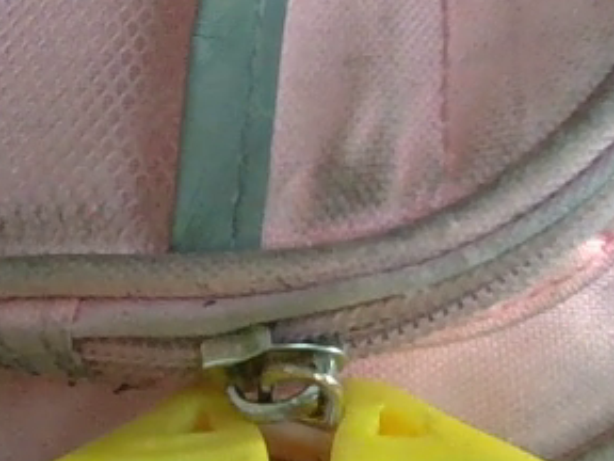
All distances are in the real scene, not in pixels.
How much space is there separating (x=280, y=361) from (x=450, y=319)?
0.062 ft

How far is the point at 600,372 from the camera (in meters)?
0.104

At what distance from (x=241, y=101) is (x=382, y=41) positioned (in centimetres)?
1.8

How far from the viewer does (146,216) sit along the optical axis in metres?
0.089

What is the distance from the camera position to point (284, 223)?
0.088m

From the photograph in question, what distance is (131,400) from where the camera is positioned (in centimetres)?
10.4

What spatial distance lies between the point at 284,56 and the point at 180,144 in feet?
0.053

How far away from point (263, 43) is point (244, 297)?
0.096ft

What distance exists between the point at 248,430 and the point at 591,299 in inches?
1.84

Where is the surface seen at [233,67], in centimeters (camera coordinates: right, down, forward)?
(-0.8, -1.8, 9.4)

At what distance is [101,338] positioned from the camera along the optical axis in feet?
0.293

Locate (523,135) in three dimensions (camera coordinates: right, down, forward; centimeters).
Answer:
(2.3, -1.0, 9.1)

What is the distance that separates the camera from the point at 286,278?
85 mm

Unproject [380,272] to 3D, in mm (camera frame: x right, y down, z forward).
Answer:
(7, 4, 87)

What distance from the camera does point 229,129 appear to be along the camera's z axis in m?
0.091

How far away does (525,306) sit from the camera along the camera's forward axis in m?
0.100

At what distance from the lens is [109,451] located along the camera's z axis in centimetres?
7.8

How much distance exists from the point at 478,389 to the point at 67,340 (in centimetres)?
4.7
